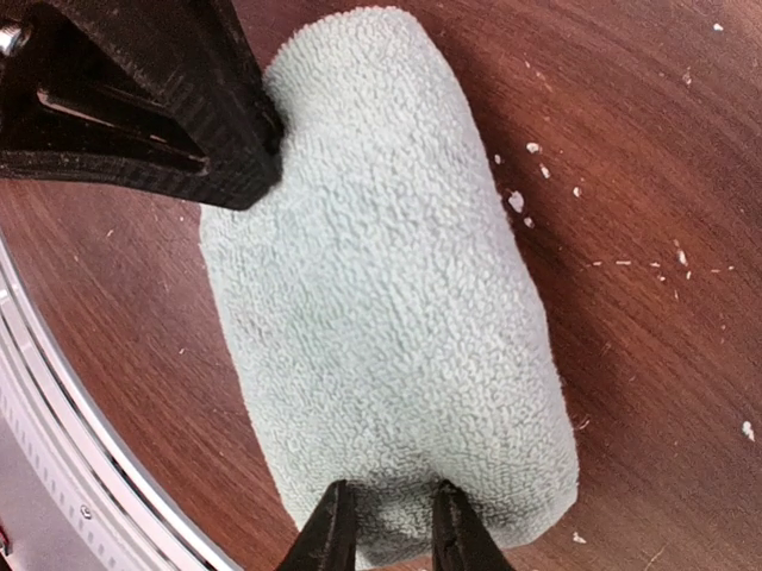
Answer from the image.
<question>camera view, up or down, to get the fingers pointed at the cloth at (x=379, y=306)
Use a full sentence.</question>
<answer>In the gripper's camera frame, the direction toward the cloth at (x=379, y=306) is up.</answer>
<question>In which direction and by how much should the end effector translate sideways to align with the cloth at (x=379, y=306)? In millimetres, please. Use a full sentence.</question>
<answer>For the fingers to line up with the cloth at (x=379, y=306), the hand should shift 3 mm to the left.</answer>
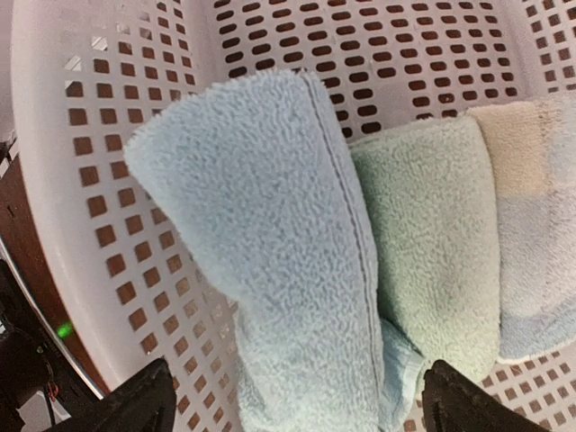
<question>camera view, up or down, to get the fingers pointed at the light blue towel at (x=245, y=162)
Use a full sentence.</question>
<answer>In the gripper's camera frame, the direction toward the light blue towel at (x=245, y=162) is up.</answer>
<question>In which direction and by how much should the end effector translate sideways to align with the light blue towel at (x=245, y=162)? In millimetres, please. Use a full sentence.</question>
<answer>For the fingers to line up with the light blue towel at (x=245, y=162), the hand should shift 16 mm to the left.</answer>
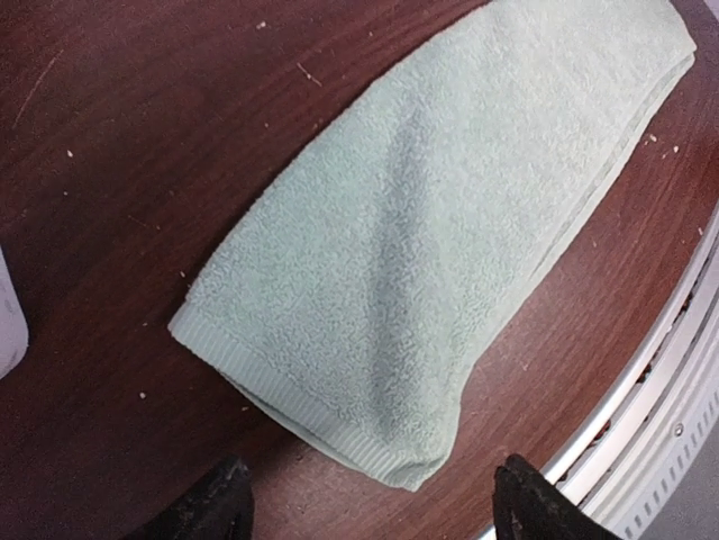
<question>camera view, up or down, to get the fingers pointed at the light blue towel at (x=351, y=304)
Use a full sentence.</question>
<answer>In the gripper's camera frame, the direction toward the light blue towel at (x=351, y=304) is up.</answer>
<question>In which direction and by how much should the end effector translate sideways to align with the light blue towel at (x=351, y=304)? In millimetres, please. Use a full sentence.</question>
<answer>For the fingers to line up with the light blue towel at (x=351, y=304), the hand should shift 9 mm to the left.</answer>
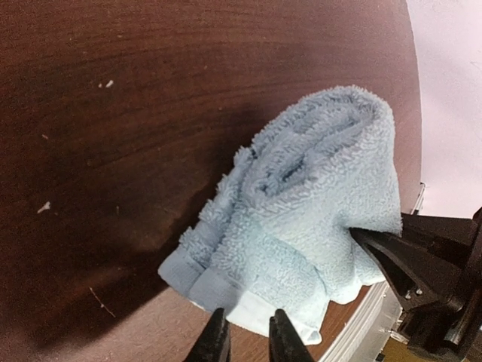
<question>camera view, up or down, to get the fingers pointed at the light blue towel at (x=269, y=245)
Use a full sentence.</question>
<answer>In the gripper's camera frame, the direction toward the light blue towel at (x=269, y=245) is up.</answer>
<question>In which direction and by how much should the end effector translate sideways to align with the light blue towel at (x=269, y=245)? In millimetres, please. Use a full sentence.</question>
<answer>For the fingers to line up with the light blue towel at (x=269, y=245), the hand should shift 9 mm to the right.</answer>
